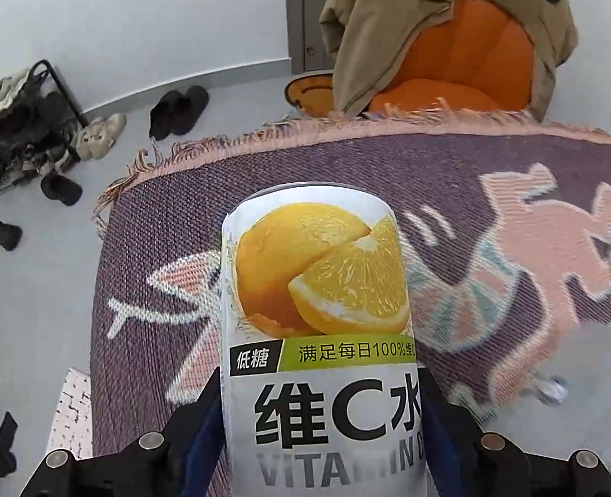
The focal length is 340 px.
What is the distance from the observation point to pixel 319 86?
136.5 centimetres

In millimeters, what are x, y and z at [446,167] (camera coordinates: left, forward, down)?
(-118, 268, -71)

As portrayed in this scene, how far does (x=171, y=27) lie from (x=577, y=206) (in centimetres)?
149.1

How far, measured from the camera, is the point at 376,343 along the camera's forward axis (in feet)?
0.271

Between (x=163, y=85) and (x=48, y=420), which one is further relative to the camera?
(x=163, y=85)

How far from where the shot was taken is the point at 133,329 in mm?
211

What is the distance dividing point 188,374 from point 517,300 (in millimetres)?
234

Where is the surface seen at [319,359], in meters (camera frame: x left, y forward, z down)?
(-0.003, 0.079, 0.026)

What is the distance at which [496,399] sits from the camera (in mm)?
182

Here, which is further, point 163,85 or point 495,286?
point 163,85

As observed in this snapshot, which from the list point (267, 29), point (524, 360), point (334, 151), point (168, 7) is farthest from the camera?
point (267, 29)

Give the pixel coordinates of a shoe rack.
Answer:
(16, 120)

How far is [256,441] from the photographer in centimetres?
7.6

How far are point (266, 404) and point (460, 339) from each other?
16.9cm

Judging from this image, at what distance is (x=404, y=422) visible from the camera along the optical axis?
0.255ft

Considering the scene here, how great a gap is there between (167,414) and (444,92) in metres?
0.909

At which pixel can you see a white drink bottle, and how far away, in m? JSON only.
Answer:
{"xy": [323, 371], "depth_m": 0.078}

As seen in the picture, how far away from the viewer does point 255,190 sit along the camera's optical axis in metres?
0.258

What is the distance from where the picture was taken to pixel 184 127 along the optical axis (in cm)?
132.0
